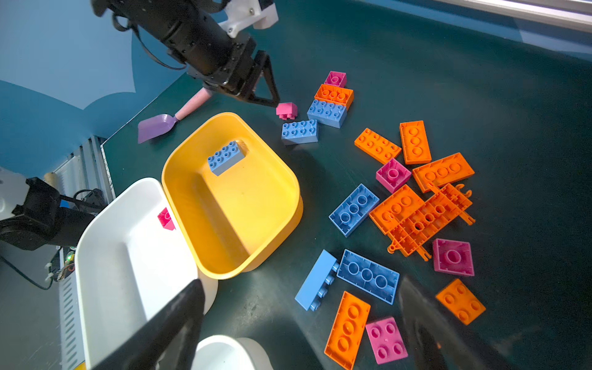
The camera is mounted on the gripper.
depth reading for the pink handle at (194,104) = 49.7 cm.
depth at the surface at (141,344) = 6.1 cm.
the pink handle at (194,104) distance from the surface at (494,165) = 57.1 cm.
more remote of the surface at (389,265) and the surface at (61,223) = The surface at (61,223).
